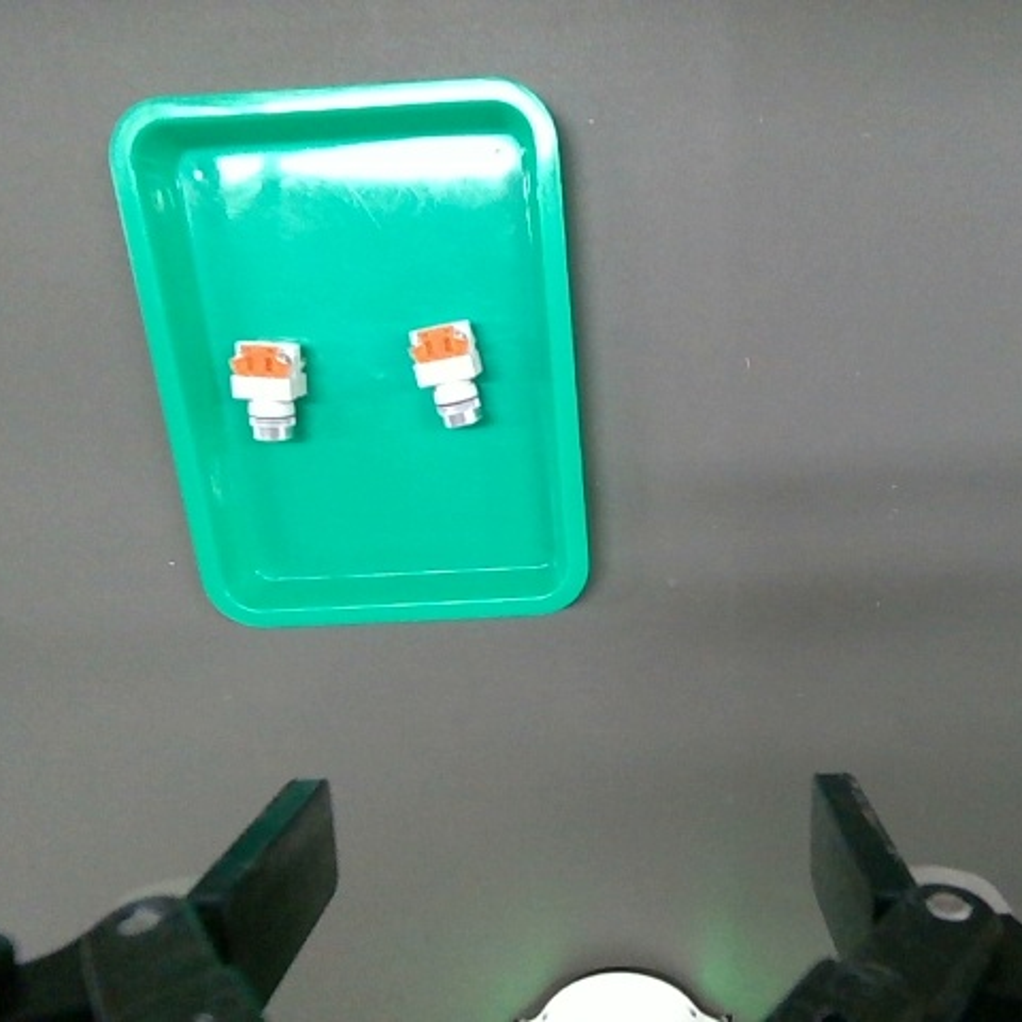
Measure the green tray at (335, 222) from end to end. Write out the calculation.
Real span ~ 33.2 cm
Endpoints: (330, 90), (369, 621)
Span in pixels = sqrt((369 - 330)**2 + (621 - 90)**2) = 532 px
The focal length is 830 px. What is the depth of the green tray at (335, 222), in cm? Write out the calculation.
Distance = focal length * real span / span in pixels = 830 * 33.2 / 532 = 51.8 cm
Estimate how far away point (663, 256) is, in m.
0.52
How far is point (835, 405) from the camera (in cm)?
54.7
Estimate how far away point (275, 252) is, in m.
0.52
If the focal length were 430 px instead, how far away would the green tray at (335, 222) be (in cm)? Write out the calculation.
Distance = focal length * real span / span in pixels = 430 * 33.2 / 532 = 26.8 cm
